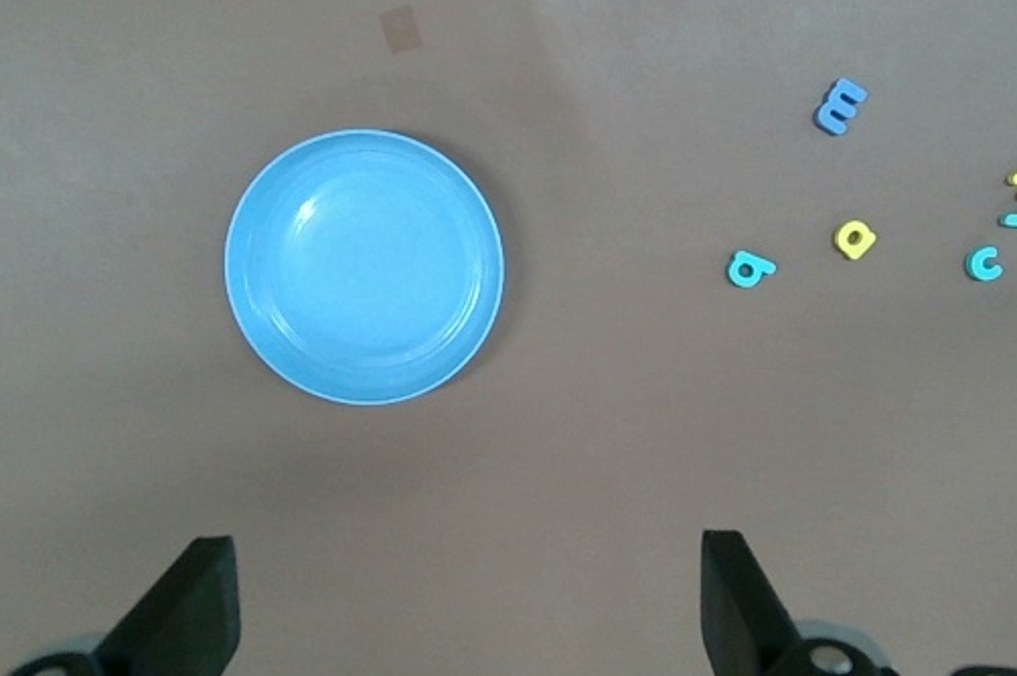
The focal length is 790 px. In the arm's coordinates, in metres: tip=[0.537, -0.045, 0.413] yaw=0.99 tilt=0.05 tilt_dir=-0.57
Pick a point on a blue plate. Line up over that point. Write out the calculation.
Blue plate: pixel (365, 251)
Where the gripper would land: (509, 259)
Gap right in the picture ≈ -0.105 m
Gap up in the picture ≈ 0.009 m
Picture right, in the arm's axes = (cos(yaw), sin(yaw)) = (cos(0.99), sin(0.99)) = (0.549, 0.836)
Picture up, in the arm's axes = (-sin(yaw), cos(yaw)) = (-0.836, 0.549)
Move = gap right · picture right + gap up · picture up = -0.105 · (0.549, 0.836) + 0.009 · (-0.836, 0.549) = (-0.065, -0.083) m
Target = tip + move = (0.537, -0.045) + (-0.065, -0.083) = (0.472, -0.128) m
Length of the move = √((-0.065)² + (-0.083)²) = 0.105 m
Lined up already (within 0.02 m)? 0.105 ≥ 0.02, so no
